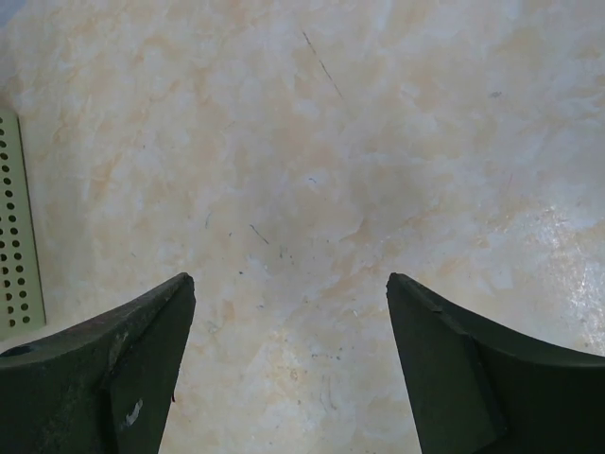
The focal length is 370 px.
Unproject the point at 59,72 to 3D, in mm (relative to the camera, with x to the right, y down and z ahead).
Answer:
(-280, -182, 421)

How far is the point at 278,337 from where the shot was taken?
31.2cm

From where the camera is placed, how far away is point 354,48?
0.278 meters

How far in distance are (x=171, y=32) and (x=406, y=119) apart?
24.3 cm

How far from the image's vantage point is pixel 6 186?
1.393 feet

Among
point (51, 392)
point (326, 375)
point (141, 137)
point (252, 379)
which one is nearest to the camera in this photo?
point (51, 392)

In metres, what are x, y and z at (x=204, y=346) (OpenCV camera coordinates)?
(-0.091, 0.109, 0.345)

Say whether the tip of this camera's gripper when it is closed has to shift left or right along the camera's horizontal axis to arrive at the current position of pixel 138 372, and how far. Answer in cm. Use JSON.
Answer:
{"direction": "left", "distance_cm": 3.9}

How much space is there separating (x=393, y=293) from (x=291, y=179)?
0.585 ft

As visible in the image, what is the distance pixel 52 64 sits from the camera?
426mm

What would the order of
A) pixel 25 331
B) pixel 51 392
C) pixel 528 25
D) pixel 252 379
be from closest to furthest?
pixel 51 392 < pixel 528 25 < pixel 252 379 < pixel 25 331

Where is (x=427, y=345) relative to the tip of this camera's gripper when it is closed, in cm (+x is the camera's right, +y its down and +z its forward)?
(4.0, 1.3, -4.3)

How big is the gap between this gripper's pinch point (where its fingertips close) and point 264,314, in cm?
17.9

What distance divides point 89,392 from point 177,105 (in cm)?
32.5

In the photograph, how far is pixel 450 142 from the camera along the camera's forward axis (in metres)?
0.253

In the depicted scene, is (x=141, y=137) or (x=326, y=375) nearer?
(x=326, y=375)

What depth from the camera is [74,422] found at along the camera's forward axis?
68 millimetres

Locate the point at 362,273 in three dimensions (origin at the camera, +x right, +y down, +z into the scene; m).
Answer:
(0.046, 0.033, 0.281)

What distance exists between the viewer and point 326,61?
288 mm

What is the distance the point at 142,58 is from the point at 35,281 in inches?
11.38

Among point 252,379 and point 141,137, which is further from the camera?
point 141,137

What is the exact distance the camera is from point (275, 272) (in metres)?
0.312

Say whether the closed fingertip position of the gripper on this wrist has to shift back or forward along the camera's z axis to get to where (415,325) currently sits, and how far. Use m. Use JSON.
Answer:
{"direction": "back", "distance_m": 0.032}

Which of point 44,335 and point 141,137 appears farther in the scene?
point 44,335

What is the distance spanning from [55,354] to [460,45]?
27.8 centimetres

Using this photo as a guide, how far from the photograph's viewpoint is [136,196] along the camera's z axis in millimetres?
376

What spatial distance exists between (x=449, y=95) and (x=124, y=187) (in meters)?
0.318
